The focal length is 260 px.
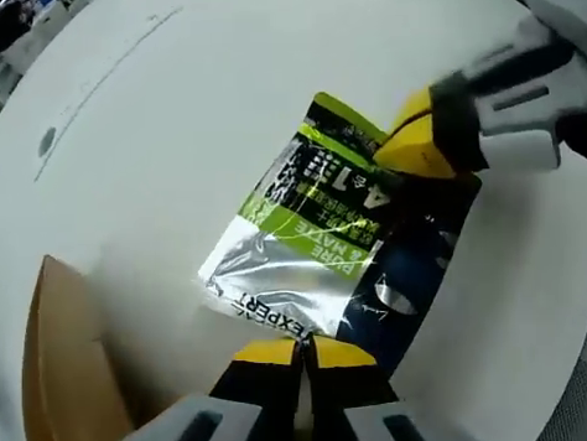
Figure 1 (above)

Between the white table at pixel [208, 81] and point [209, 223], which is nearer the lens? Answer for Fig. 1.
Point [209, 223]
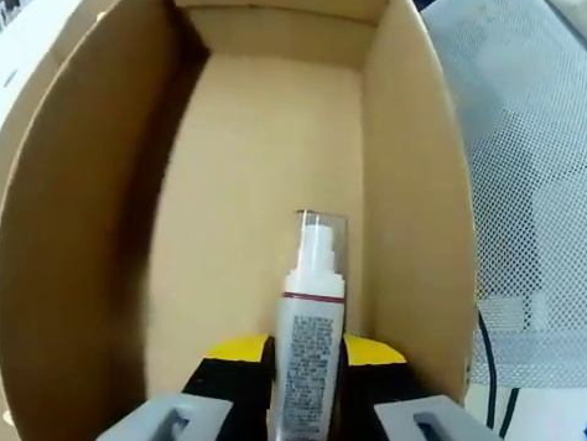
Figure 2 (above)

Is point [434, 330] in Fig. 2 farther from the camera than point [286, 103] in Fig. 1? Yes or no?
No
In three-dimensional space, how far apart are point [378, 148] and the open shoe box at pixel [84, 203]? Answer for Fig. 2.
Roughly 0.157m
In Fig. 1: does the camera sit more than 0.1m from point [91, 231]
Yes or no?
Yes
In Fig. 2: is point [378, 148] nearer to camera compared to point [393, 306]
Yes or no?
No
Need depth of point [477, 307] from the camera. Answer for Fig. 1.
Roughly 0.121m
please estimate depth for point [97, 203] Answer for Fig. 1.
Roughly 0.166m
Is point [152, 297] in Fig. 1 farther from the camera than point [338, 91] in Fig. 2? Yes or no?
No
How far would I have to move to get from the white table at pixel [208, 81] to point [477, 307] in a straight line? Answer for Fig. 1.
Roughly 0.252m
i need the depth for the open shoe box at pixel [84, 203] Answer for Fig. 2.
Roughly 0.095m
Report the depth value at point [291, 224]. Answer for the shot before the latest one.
Roughly 0.138m
